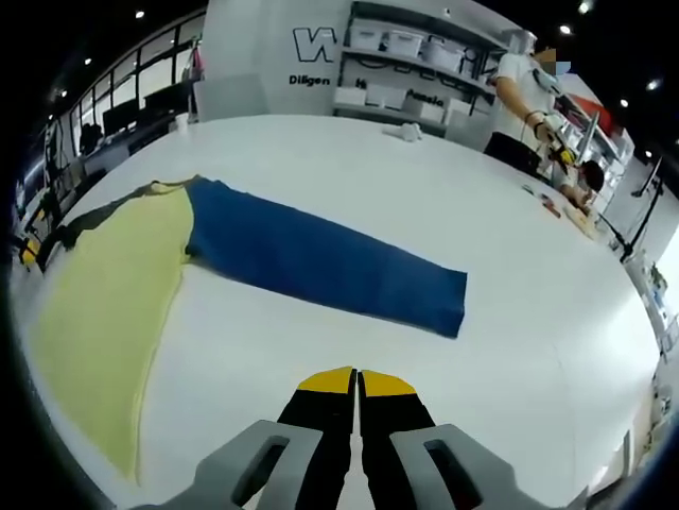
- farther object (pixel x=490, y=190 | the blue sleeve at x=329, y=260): pixel x=490, y=190
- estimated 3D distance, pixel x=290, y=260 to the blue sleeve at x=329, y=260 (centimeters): 4
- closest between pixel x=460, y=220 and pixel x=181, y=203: pixel x=181, y=203
